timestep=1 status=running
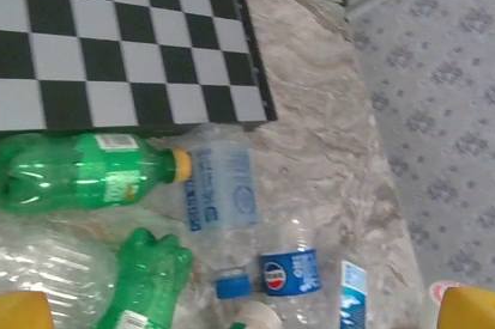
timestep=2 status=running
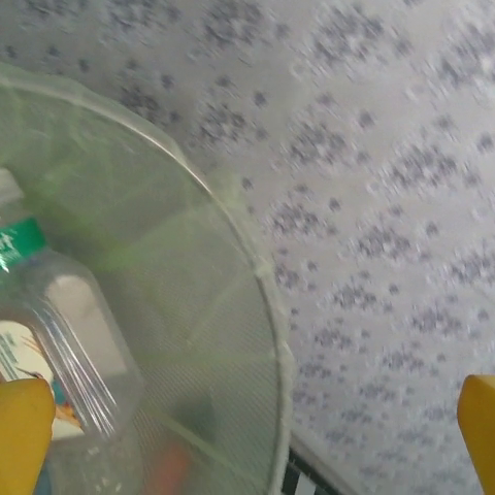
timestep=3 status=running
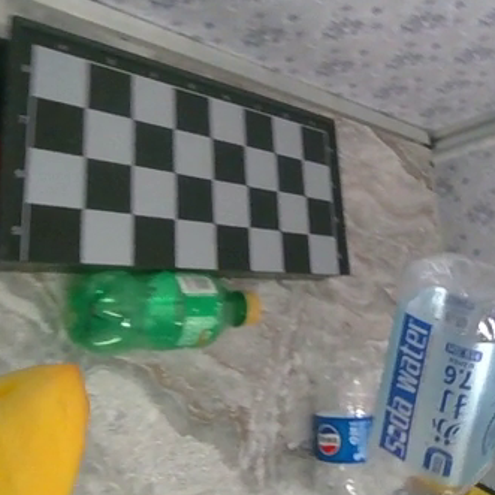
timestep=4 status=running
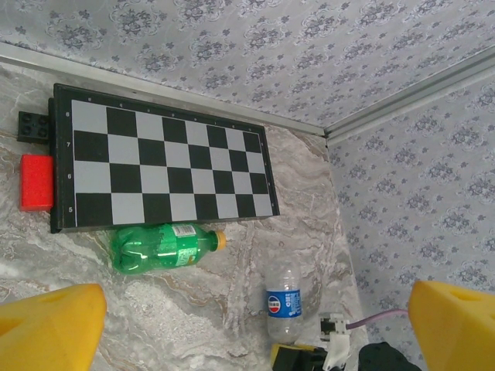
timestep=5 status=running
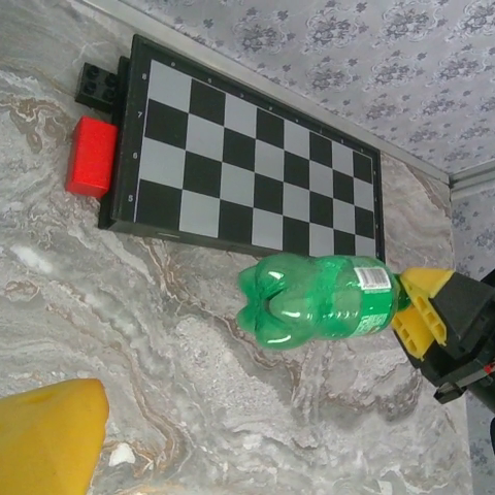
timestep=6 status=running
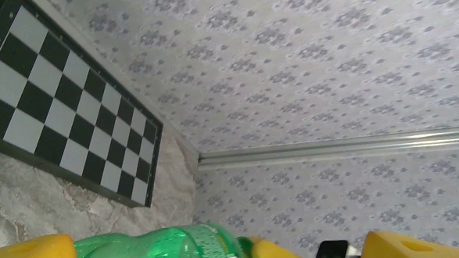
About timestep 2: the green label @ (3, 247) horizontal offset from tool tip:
5.2 inches left
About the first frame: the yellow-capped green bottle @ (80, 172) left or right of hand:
left
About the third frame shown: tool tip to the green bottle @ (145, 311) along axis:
10.7 inches
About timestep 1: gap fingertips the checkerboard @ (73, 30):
13.9 inches
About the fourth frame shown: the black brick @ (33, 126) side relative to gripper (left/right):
left
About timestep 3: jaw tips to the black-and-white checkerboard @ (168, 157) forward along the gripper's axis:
15.0 inches
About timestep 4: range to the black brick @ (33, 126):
14.2 inches
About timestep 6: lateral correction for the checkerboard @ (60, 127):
8.1 inches left
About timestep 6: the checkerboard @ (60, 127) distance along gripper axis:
11.6 inches
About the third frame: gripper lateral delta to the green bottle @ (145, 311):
5.3 inches left
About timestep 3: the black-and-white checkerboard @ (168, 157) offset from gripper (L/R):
5.5 inches left
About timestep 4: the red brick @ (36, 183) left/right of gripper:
left
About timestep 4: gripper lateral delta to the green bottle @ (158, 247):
4.7 inches left
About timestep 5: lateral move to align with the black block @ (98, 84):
7.2 inches left
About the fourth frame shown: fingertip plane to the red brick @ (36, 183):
9.1 inches
